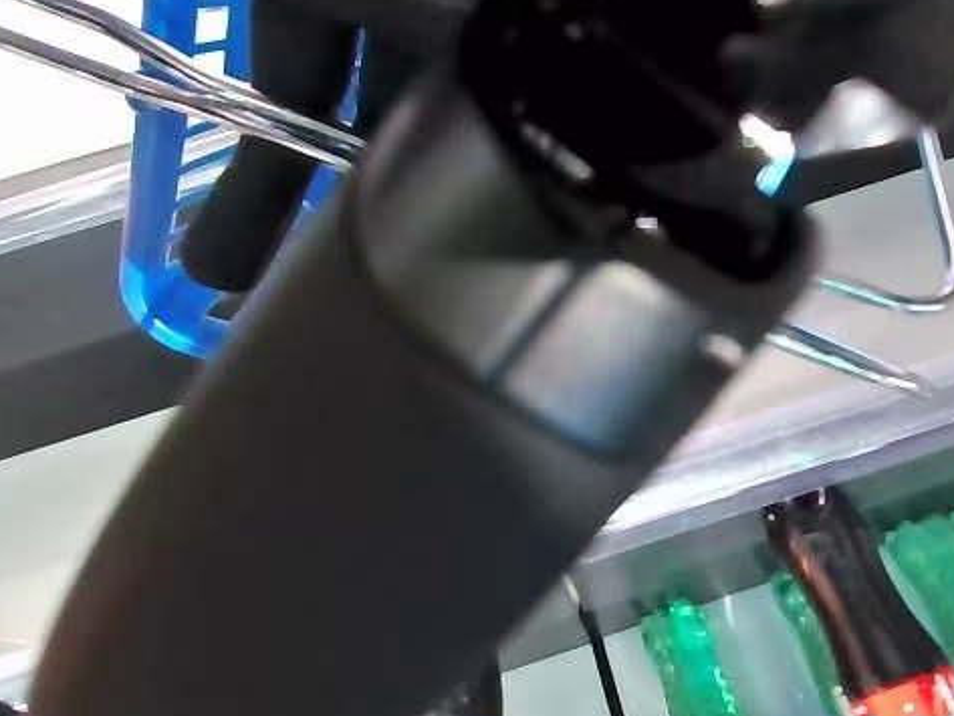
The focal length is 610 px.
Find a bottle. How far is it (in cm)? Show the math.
Pixel: (700, 698)
Edges: (660, 679), (716, 661)
Apparent size = sqrt((716 - 660)**2 + (679 - 661)**2) = 59 px
Physical size ~ 4.9 cm
Distance = focal length * physical size / apparent size = 610 * 4.9 / 59 = 50.7 cm
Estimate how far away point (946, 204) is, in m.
0.771
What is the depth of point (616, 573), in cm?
43.6
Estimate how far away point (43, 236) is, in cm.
60.0
